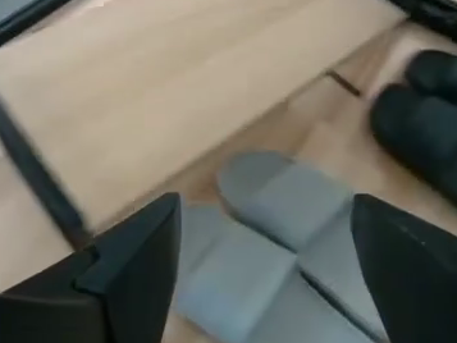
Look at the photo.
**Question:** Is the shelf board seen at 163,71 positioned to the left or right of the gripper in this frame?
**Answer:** left

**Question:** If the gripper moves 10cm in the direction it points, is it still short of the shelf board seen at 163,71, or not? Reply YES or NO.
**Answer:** YES

